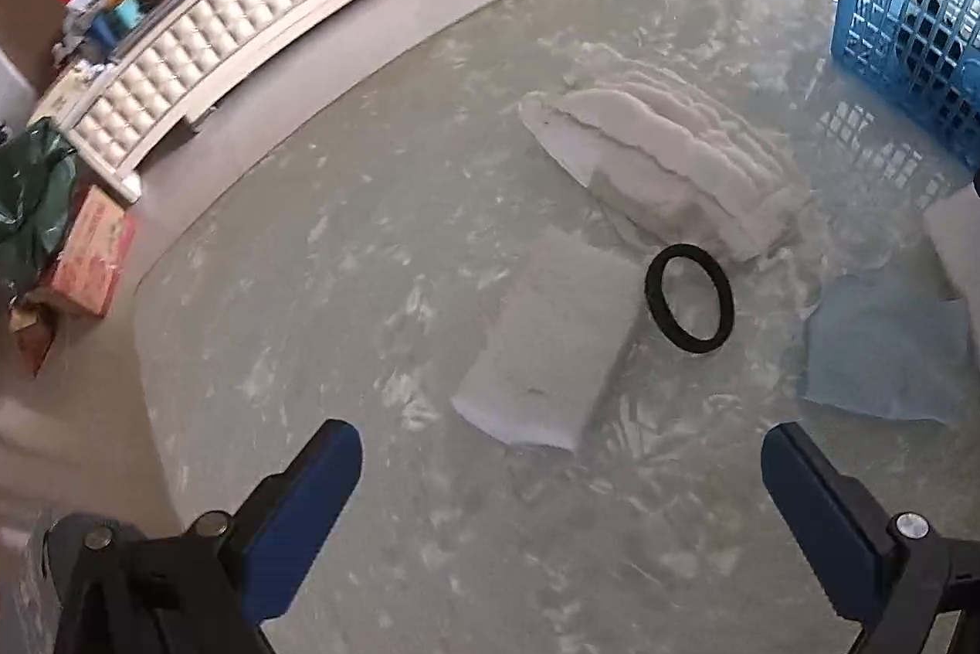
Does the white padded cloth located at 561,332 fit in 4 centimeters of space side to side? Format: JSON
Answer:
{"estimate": false}
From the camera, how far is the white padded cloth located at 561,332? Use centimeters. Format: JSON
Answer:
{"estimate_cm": 19.9}
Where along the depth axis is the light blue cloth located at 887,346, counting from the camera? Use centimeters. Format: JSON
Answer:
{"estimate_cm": 17.9}
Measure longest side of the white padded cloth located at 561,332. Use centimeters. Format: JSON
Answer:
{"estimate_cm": 9.3}
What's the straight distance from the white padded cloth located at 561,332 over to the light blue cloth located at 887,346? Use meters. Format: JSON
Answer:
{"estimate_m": 0.153}
